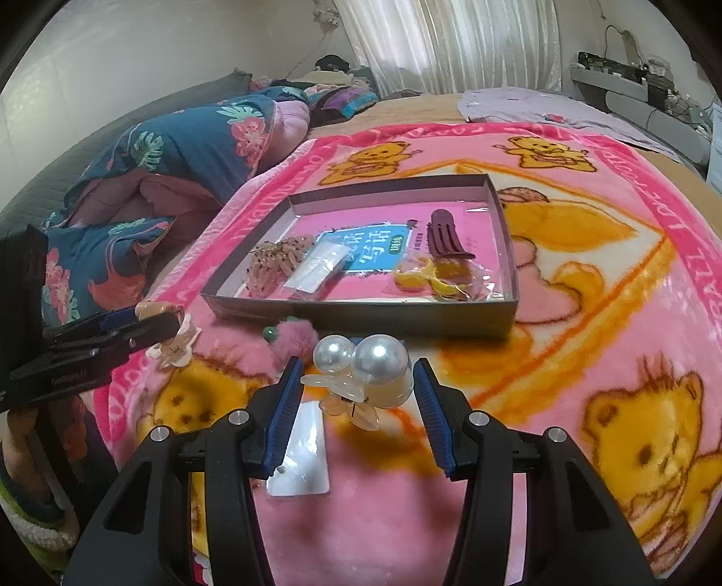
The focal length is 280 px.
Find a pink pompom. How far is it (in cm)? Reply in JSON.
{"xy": [297, 338], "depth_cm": 20.0}
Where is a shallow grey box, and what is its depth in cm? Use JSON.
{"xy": [490, 318], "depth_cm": 17.2}
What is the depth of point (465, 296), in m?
0.209
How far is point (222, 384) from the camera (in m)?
0.220
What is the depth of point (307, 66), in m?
1.940
